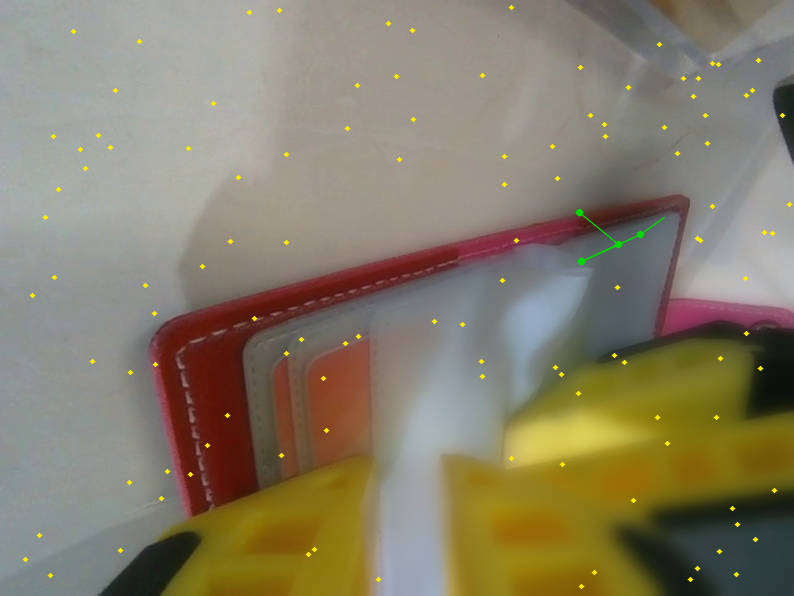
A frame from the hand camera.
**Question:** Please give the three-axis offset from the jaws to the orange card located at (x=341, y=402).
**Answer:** 0.011 m left, 0.018 m up, 0.000 m back.

